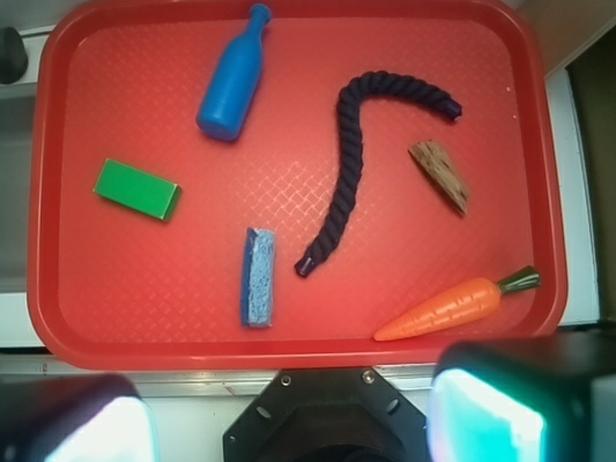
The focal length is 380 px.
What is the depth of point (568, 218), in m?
0.313
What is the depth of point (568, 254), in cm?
31.0
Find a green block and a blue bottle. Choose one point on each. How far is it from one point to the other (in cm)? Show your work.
Green block: pixel (138, 189), depth ≈ 28.9 cm
Blue bottle: pixel (231, 77), depth ≈ 27.7 cm
Offset across the image ≈ 10.9 cm
Depth offset = 28.9 - 27.7 = 1.2 cm
Distance = sqrt(offset across the image^2 + depth offset^2) = sqrt(10.9^2 + 1.2^2) = 11.0 cm
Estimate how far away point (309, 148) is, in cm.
30.3
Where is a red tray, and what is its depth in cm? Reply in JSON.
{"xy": [291, 338], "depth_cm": 29.2}
